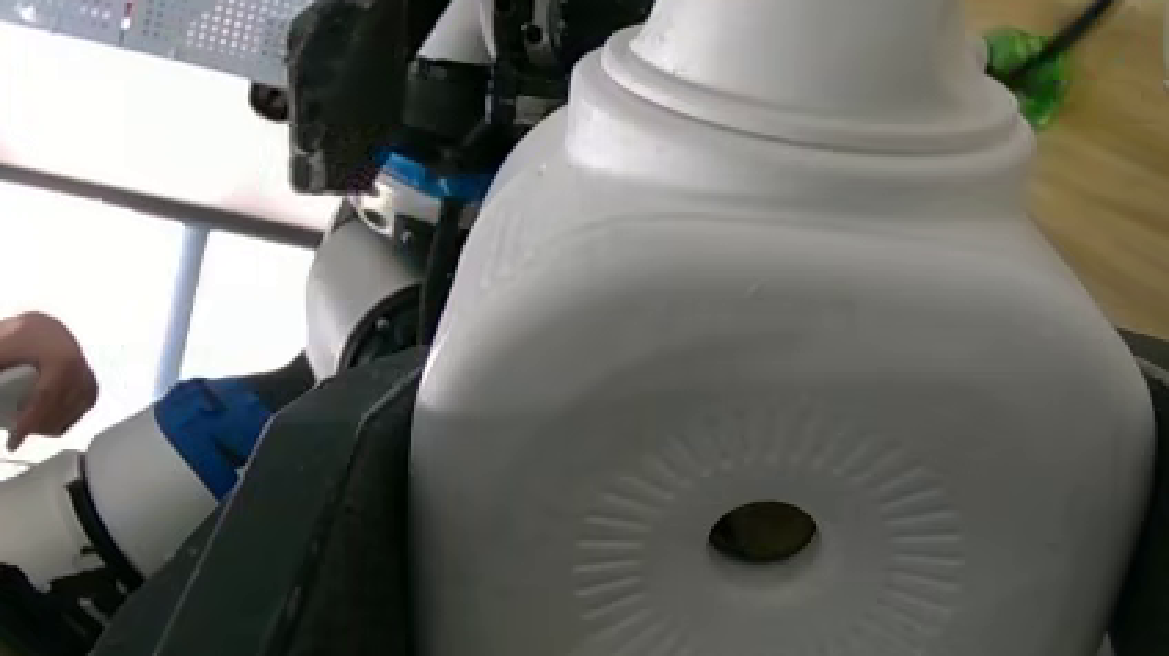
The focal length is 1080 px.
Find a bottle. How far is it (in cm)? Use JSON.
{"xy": [781, 434], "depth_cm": 7.7}
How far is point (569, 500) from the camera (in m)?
0.08
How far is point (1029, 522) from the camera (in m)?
0.08
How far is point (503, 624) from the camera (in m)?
0.08
